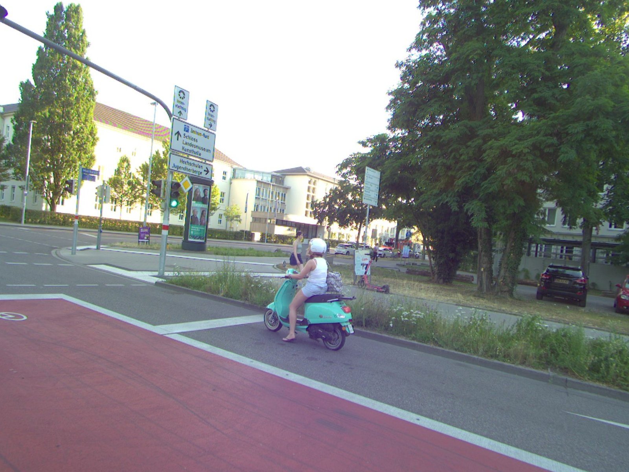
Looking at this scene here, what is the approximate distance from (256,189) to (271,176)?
6480 millimetres

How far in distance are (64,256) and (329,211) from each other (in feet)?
86.0

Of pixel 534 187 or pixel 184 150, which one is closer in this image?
pixel 184 150

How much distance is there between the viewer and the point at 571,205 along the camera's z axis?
42.7 feet

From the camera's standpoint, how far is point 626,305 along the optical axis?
613 inches

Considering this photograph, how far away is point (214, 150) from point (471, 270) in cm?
2849

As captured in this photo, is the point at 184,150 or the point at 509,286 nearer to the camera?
the point at 184,150

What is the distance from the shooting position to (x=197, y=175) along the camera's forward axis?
1304cm

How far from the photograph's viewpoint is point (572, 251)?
3897 centimetres

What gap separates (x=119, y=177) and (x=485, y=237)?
4127 centimetres

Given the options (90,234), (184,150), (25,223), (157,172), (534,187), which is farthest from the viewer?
(157,172)

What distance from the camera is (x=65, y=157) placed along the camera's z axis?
40.4m

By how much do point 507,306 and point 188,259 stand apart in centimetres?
1420

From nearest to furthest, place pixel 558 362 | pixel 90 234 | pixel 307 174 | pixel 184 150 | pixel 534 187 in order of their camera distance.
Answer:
pixel 558 362 → pixel 184 150 → pixel 534 187 → pixel 90 234 → pixel 307 174

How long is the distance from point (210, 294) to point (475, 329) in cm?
619

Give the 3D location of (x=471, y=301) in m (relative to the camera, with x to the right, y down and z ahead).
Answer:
(4.90, 1.99, 12.21)

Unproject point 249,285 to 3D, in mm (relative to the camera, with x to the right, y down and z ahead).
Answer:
(-1622, 1203, 9646)

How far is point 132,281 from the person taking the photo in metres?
11.2

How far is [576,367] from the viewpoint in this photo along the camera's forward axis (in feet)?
20.0

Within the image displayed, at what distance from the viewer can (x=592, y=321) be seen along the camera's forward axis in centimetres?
1140

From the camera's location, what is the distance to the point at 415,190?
2021cm

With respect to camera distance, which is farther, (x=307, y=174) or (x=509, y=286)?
(x=307, y=174)

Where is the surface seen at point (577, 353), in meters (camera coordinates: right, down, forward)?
(4.07, 1.76, 6.08)
